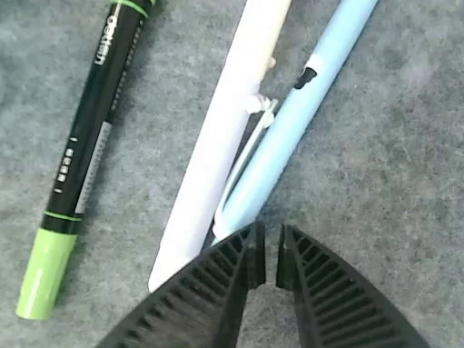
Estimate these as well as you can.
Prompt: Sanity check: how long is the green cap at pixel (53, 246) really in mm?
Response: 25

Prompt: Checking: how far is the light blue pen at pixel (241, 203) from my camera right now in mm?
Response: 125

